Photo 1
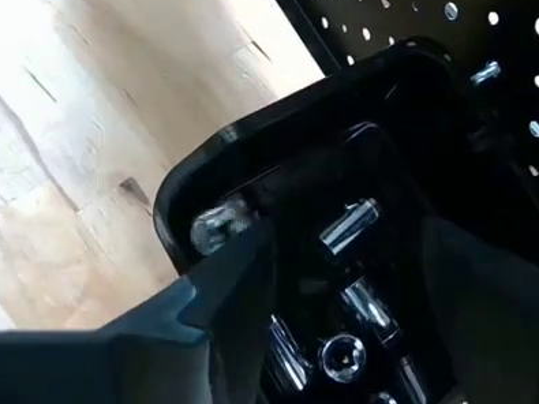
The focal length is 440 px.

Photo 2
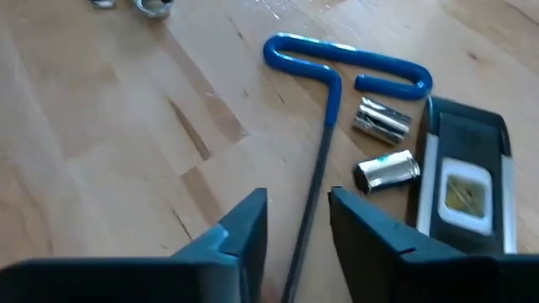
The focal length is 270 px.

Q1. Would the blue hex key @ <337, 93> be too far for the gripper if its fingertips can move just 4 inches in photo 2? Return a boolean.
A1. false

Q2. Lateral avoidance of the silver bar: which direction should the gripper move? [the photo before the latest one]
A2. right

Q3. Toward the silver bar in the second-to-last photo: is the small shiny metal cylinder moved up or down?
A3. down

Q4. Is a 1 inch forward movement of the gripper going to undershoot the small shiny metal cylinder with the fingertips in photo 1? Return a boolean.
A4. true

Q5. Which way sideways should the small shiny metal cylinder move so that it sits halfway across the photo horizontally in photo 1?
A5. left

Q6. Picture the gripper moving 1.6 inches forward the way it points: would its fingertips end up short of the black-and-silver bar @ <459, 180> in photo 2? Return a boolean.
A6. false

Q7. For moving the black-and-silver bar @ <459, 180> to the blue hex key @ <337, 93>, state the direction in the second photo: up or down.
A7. up

